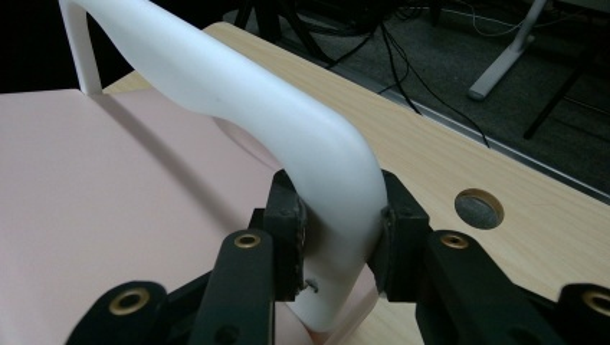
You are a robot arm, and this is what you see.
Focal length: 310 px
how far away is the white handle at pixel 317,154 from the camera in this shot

0.08 metres

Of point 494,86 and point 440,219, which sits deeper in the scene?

point 494,86

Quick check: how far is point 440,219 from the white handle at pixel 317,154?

0.29 metres

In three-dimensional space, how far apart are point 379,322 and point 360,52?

1.43 metres

